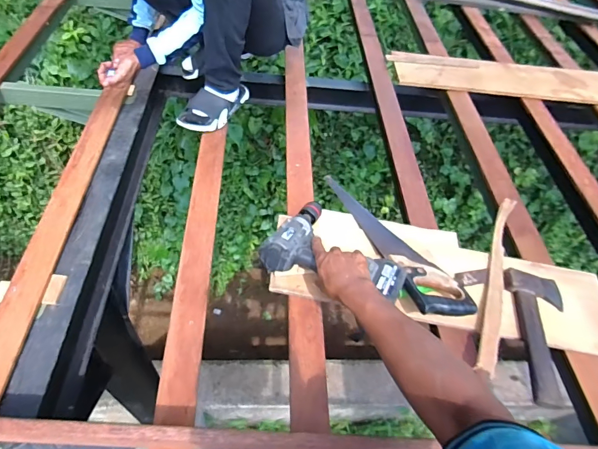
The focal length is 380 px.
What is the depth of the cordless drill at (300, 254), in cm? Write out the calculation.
Edge pixels: (260, 244), (406, 278)
Physical size ≈ 28.8 cm
Size in the image = sqrt((406 - 260)^2 + (278 - 244)^2) = 150 px
Depth = focal length * physical size / size in the image = 380 * 28.8 / 150 = 73.0 cm
